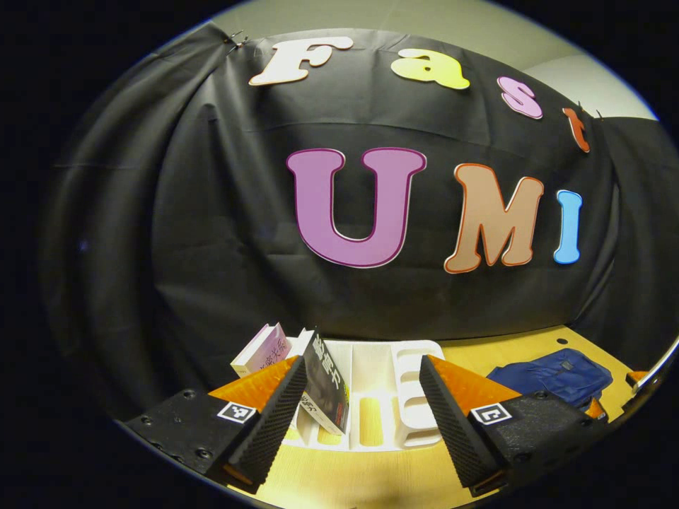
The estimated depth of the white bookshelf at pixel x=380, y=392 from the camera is 17 in.
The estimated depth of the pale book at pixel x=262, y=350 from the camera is 13 in.
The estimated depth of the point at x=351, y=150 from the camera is 19 in.
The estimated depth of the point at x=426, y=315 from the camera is 23 in.
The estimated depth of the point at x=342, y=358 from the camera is 17 in.
